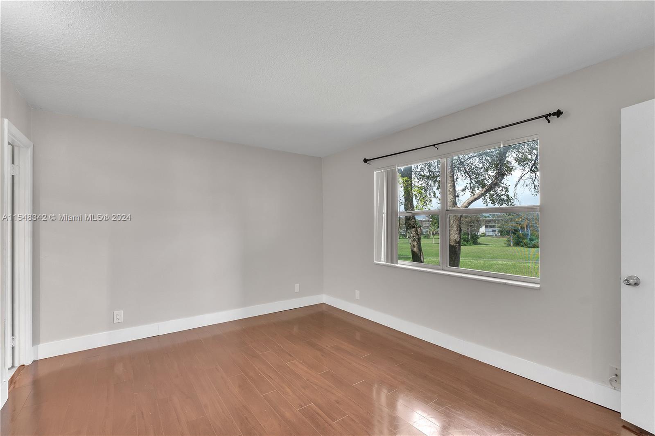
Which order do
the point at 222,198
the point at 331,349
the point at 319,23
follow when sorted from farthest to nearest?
1. the point at 222,198
2. the point at 331,349
3. the point at 319,23

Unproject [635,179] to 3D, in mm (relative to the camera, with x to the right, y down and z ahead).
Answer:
(1993, -247, 1897)

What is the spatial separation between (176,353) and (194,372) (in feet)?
1.74

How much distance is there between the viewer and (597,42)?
1.90 meters

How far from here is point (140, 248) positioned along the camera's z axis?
3445 millimetres

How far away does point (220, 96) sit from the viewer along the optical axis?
2664 mm

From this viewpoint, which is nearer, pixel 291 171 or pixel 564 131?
pixel 564 131

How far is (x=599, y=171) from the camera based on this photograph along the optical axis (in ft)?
7.08

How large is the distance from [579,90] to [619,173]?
27.7 inches

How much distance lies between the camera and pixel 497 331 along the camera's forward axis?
8.84 feet

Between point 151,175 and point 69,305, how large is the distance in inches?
63.1

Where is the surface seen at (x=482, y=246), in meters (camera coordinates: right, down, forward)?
(1.55, 0.29, 2.94)

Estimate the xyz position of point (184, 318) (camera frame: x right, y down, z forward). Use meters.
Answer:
(-1.80, 1.26, 3.70)

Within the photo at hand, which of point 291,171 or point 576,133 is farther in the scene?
point 291,171

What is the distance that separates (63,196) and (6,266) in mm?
1001

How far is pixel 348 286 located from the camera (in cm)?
449

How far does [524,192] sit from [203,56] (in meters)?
2.83

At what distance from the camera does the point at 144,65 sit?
2.12 meters

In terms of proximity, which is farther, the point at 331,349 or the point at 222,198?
the point at 222,198

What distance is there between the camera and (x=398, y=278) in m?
3.69

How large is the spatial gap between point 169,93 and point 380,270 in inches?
122

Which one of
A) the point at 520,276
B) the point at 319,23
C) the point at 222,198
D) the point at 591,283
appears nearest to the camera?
the point at 319,23

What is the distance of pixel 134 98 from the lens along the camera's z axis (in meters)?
2.69
